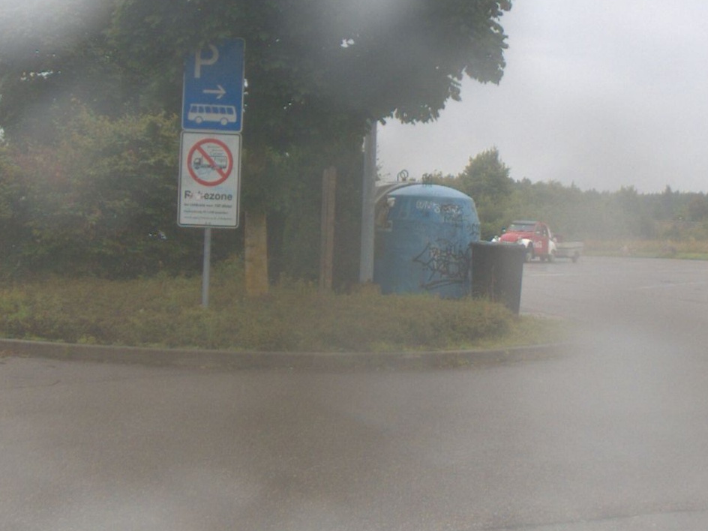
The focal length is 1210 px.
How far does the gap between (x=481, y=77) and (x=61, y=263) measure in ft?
20.6

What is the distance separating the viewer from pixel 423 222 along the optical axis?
1649 centimetres

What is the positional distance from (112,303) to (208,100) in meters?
2.20

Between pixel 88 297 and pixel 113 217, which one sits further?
pixel 113 217

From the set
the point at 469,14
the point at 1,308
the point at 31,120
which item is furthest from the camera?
the point at 31,120

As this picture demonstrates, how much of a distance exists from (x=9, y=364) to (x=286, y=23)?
157 inches

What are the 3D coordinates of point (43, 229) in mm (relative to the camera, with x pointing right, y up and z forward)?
(-3985, 441, 15502)

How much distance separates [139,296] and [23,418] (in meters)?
4.83

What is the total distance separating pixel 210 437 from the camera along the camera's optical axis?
7600 mm

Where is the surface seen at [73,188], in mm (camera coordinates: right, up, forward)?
(-3677, 959, 15767)

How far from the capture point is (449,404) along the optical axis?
9.00 m

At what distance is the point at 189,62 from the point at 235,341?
266 cm

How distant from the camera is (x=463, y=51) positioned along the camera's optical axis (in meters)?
11.4

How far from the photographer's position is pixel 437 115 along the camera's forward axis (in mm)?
13161

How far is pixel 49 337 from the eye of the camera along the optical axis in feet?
37.6

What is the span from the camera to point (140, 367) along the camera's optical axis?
10.8m

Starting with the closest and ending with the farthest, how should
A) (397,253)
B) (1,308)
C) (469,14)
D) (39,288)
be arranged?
(469,14), (1,308), (39,288), (397,253)

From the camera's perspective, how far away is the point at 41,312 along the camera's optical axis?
1189 centimetres

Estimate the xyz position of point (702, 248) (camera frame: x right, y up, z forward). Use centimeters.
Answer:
(2011, 94, 7043)

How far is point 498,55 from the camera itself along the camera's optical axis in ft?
39.9

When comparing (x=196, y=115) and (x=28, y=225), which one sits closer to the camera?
(x=196, y=115)

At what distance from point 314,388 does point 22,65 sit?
45.5 ft

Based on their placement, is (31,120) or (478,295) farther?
(31,120)
